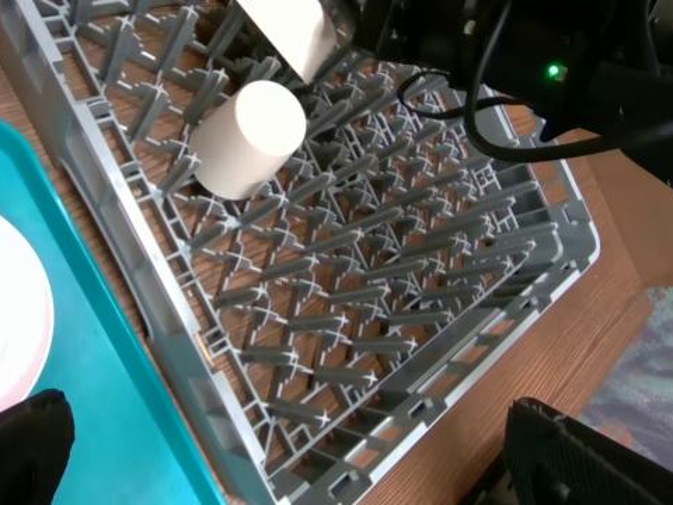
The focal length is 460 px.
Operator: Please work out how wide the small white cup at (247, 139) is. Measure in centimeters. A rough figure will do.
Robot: 6
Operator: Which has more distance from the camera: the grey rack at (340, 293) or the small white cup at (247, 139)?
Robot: grey rack
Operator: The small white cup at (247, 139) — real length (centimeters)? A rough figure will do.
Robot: 10
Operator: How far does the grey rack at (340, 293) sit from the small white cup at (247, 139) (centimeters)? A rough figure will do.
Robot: 19
